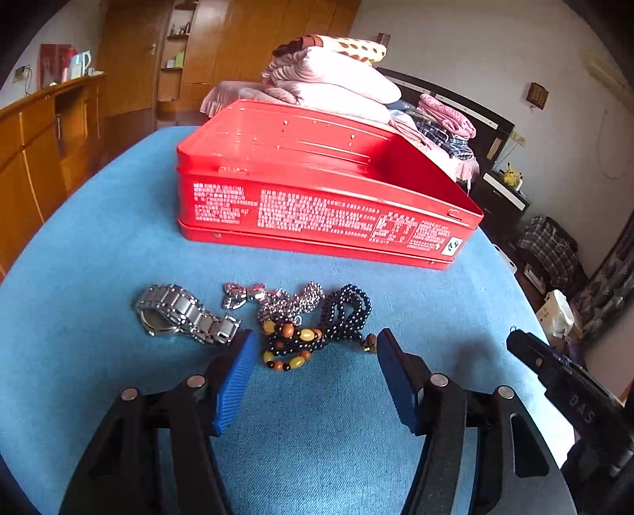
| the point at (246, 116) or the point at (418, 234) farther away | the point at (246, 116) |
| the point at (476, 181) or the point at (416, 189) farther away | the point at (476, 181) |
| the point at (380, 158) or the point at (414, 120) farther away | the point at (414, 120) |
